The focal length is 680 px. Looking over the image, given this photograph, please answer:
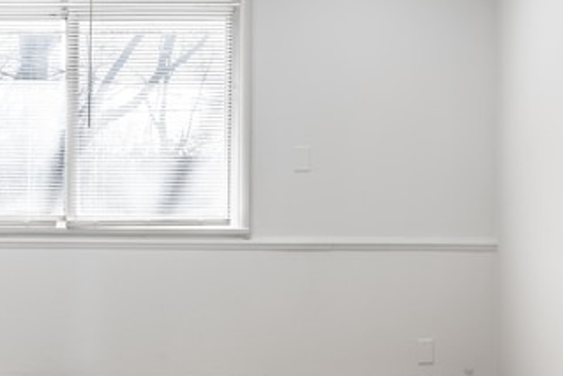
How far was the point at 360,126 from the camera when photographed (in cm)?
374

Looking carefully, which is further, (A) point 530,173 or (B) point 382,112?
(B) point 382,112

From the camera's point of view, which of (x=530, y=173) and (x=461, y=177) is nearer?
(x=530, y=173)

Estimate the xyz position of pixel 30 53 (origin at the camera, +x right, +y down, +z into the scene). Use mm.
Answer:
(-1398, -752, 3844)

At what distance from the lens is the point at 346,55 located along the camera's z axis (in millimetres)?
3727

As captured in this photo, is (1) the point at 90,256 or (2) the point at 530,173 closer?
(2) the point at 530,173

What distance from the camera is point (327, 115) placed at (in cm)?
374

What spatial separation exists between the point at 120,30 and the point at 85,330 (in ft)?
5.47

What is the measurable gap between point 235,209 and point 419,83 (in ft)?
4.04

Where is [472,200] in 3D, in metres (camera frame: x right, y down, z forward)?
(1.06, 0.07, 3.74)

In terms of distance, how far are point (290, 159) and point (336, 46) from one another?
2.21 ft

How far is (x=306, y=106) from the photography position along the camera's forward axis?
147 inches

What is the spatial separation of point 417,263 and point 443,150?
640mm

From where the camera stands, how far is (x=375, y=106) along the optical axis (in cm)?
373

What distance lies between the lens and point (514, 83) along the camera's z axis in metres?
3.41

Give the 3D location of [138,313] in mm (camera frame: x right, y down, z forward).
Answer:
(-782, 686, 3788)

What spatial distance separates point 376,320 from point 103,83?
2.00 metres

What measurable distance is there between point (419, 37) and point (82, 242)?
2.17 metres

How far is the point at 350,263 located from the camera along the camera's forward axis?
147 inches

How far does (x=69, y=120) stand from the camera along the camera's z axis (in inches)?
150

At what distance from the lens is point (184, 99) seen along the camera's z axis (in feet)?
12.5
